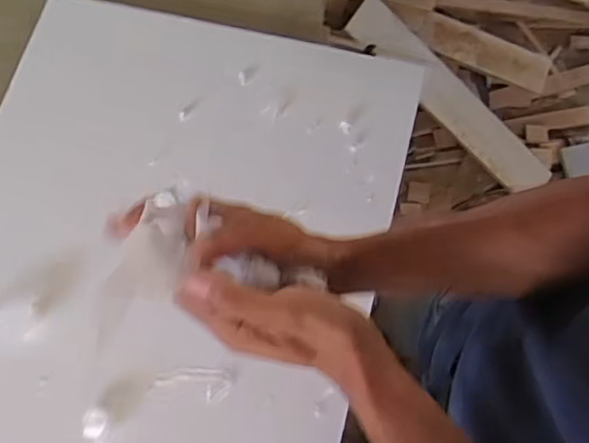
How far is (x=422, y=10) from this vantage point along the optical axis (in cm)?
137.1

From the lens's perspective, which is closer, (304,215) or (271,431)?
(271,431)

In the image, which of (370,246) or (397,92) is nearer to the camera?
(370,246)

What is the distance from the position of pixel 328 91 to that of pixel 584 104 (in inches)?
42.06

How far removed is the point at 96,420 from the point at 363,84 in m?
0.461

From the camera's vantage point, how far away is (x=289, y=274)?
42.8 centimetres

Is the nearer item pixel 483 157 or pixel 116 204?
pixel 116 204

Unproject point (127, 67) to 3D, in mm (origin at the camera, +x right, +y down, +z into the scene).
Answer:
(-197, -181, 739)

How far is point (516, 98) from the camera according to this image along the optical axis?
153.8 centimetres

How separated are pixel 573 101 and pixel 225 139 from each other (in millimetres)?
1138

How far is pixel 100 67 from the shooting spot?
28.87 inches

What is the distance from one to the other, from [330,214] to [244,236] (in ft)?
0.918

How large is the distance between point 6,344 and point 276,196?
0.328 m

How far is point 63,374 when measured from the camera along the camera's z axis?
645 millimetres

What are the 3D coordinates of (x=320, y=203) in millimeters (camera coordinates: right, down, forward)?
(29, -19, 702)

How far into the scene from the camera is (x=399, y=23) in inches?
53.11

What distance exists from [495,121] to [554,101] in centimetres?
23.1

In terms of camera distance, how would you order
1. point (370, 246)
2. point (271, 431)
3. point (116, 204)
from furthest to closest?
point (116, 204) → point (271, 431) → point (370, 246)

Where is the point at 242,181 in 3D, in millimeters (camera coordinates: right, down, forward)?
(-59, -45, 714)

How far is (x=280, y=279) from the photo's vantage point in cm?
42.2

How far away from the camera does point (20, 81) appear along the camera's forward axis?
0.715 meters

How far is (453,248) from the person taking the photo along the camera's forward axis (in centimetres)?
47.1

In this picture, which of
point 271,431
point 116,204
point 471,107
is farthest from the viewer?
point 471,107
